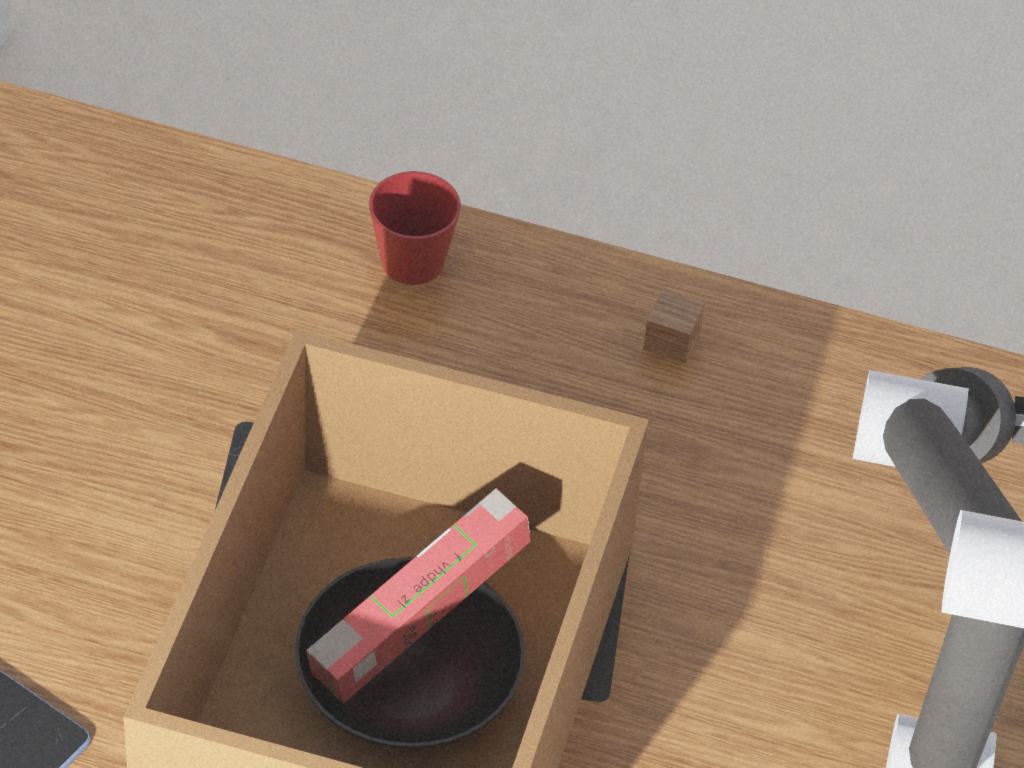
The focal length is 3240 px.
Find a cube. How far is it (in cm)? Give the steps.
Pixel: (673, 326)
Edges: (664, 356), (683, 296)
Span in pixels = √((683 − 664)² + (356 − 296)²) = 63 px
Real span ≈ 5.6 cm
Distance from the camera = focal length × real span ÷ span in pixels = 3240 × 5.6 ÷ 63 = 288.0 cm
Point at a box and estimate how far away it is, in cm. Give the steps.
Pixel: (419, 595)
Edges: (320, 680), (518, 509)
Span in pixels = √((518 − 320)² + (680 − 509)²) = 262 px
Real span ≈ 21.2 cm
Distance from the camera = focal length × real span ÷ span in pixels = 3240 × 21.2 ÷ 262 = 262.2 cm
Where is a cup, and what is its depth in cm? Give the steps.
Pixel: (414, 224)
Edges: (392, 278), (424, 172)
Span in pixels = √((424 − 392)² + (278 − 172)²) = 111 px
Real span ≈ 9.9 cm
Distance from the camera = focal length × real span ÷ span in pixels = 3240 × 9.9 ÷ 111 = 289.0 cm
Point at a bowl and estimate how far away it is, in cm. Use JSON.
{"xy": [425, 676], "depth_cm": 263.8}
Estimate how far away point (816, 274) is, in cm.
400.6
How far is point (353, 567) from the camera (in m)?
2.710
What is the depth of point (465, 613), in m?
2.661
